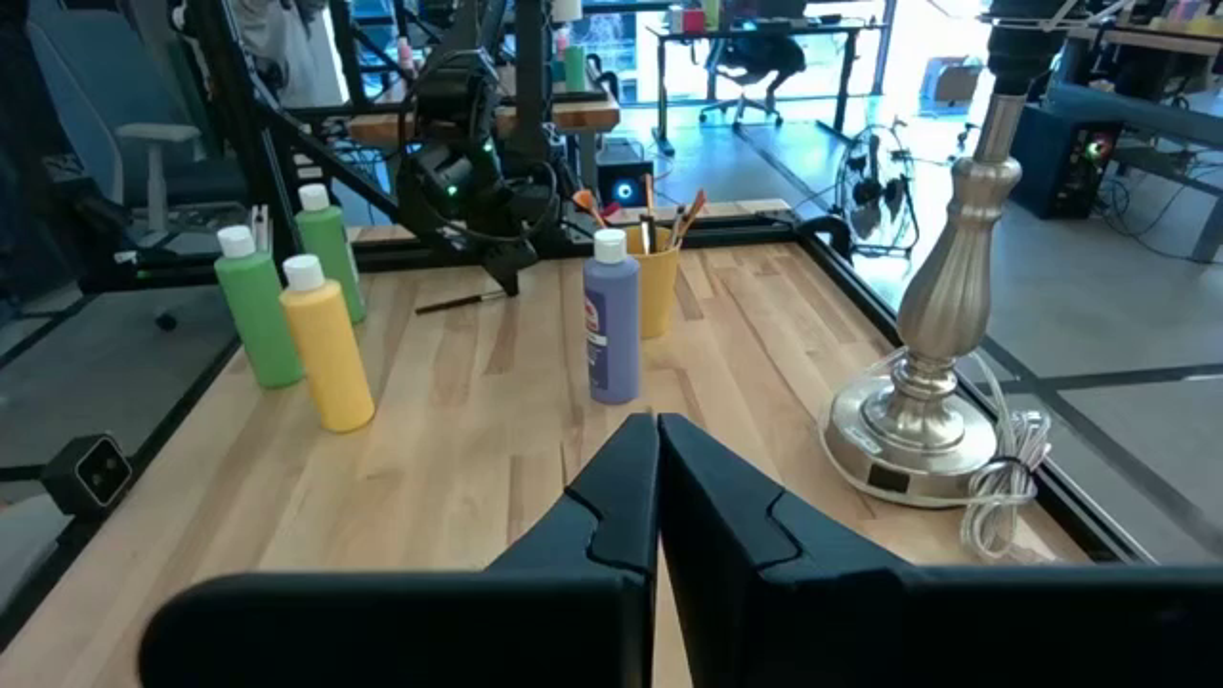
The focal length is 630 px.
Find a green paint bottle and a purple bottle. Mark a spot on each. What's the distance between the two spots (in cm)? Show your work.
Green paint bottle: pixel (249, 278), depth ≈ 57.0 cm
Purple bottle: pixel (614, 270), depth ≈ 52.8 cm
Difference across the image ≈ 33.6 cm
Depth difference = 57.0 − 52.8 = 4.2 cm
Distance = √(difference across the image² + depth difference²) = √(33.6² + 4.2²) = 33.9 cm
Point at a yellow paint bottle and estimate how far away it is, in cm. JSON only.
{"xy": [312, 299], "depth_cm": 50.2}
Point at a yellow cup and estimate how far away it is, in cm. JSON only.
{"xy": [660, 264], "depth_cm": 64.1}
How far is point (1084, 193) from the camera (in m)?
3.034
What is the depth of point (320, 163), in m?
0.796
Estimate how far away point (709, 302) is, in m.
0.756
